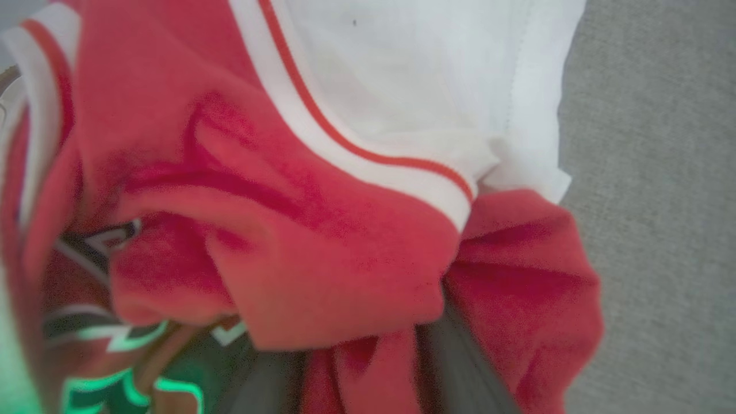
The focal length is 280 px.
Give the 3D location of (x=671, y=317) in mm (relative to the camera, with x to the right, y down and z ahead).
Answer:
(96, 31, 84)

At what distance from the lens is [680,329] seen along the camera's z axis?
0.084 m

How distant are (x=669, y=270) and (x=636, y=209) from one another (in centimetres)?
2.2

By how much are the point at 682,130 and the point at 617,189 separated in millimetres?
33

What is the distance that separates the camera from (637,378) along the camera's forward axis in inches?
3.29

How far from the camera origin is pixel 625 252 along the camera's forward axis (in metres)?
0.086

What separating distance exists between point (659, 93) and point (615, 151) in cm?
2.8

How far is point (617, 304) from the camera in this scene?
0.085 metres

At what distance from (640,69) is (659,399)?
0.356 ft

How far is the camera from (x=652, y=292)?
0.085 meters

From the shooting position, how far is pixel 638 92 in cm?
9.0

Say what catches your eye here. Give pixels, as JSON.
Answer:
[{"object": "crumpled red jersey", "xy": [288, 259]}, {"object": "garment", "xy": [322, 248]}]

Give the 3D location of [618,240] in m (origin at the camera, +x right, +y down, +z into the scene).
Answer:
(0.078, 0.007, 0.086)

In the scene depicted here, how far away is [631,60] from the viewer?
92 millimetres

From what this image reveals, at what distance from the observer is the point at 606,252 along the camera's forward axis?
0.086 m
